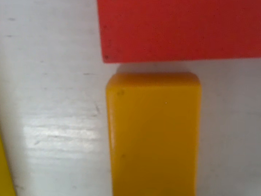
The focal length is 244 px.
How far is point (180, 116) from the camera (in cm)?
7.5
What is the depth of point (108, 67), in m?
0.086
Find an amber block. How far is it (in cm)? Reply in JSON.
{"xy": [154, 151], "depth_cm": 7.8}
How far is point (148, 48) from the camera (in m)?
0.069
